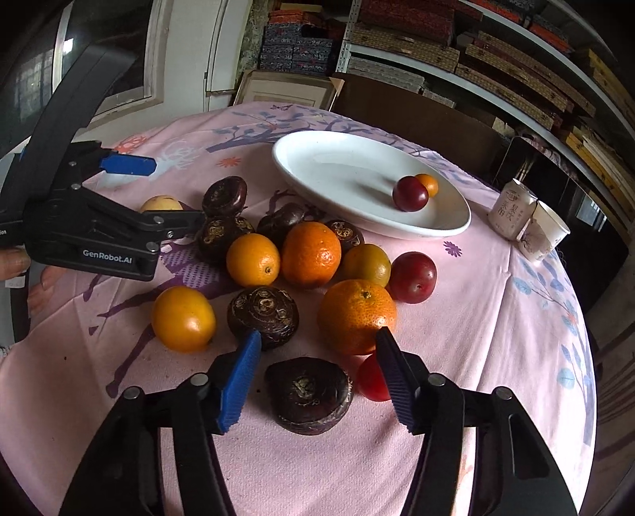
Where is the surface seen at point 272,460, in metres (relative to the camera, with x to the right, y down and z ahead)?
(-0.023, 0.094, 0.093)

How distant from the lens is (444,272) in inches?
8.59

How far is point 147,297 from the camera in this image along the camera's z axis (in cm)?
14.1

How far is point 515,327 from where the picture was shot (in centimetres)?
18.2

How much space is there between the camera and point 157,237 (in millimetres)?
112

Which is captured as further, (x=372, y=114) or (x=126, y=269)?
(x=372, y=114)

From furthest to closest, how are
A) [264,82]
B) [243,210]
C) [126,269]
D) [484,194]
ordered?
[264,82] > [484,194] > [243,210] > [126,269]

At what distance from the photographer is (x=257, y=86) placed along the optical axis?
1.112m

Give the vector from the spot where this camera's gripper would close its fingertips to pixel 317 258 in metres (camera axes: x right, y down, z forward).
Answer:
(-0.002, -0.044, 0.022)

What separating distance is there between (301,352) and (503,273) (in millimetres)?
263

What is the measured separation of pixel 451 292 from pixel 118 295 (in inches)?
10.93

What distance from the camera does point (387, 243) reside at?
0.755 feet

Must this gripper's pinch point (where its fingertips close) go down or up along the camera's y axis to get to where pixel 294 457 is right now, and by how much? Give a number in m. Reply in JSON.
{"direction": "down", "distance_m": 0.057}

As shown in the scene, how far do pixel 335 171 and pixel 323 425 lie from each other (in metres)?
0.291

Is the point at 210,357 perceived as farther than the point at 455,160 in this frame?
No

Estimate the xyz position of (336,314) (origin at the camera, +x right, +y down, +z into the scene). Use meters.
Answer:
(0.009, 0.024, 0.132)

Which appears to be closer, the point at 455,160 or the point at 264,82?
the point at 455,160

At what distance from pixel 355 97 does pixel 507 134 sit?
2.627 feet

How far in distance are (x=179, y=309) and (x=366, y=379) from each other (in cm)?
10.5

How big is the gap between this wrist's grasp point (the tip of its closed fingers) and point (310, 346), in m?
0.020

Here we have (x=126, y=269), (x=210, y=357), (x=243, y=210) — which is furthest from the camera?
(x=243, y=210)

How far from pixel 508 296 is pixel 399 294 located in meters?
0.160

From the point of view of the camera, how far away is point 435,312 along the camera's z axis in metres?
0.183

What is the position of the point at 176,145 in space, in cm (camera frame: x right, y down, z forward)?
(-22.5, -19.8, 30.1)

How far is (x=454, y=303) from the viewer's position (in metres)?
0.193

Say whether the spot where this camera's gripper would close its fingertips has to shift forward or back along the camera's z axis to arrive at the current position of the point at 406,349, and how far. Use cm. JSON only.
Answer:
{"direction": "forward", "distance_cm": 2.5}

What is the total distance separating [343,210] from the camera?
19.4cm
